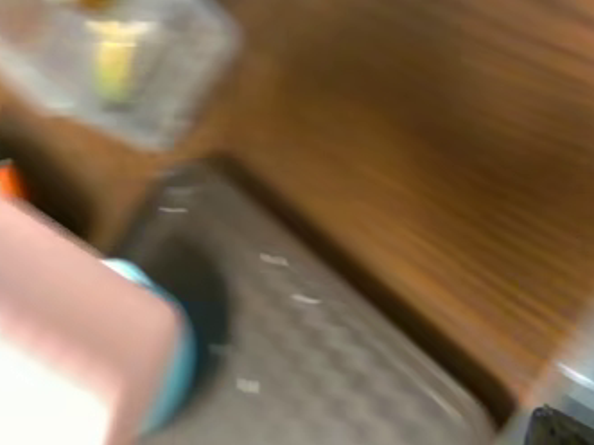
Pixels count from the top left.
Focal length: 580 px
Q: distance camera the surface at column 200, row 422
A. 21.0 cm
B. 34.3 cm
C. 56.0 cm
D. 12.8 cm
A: B. 34.3 cm
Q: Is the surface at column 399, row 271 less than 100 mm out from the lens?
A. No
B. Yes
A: A. No
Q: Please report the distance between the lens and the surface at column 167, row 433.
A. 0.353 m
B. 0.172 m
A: A. 0.353 m
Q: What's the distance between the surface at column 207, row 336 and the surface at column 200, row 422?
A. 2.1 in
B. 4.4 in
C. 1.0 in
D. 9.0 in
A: A. 2.1 in
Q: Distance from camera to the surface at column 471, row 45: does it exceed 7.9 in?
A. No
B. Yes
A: B. Yes
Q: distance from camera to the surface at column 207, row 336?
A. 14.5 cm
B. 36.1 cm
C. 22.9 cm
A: B. 36.1 cm
